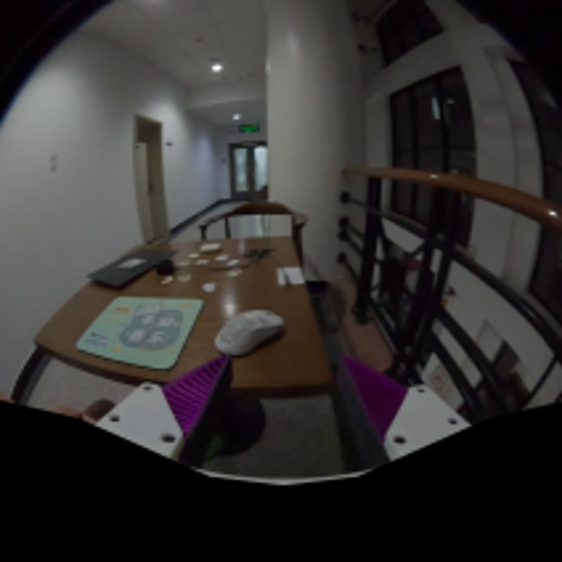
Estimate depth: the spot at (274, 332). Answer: 32.8 cm.
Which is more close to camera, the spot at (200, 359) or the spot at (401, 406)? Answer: The spot at (401, 406).
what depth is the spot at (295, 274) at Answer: 52.9 cm.
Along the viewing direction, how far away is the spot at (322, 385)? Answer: 25.5 cm.
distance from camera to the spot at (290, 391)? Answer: 25.5 cm.
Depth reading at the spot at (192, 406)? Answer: 8.3 cm.
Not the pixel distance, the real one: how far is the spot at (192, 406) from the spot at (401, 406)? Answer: 8.9 cm.
